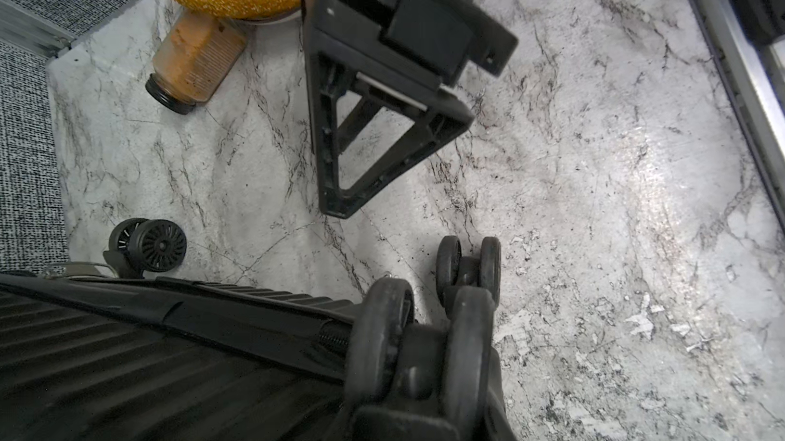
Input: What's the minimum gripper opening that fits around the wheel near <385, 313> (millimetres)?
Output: The wheel near <385, 313> measures 13 mm across.
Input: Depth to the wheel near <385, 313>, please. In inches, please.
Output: The wheel near <385, 313> lies at roughly 3.6 in from the camera.
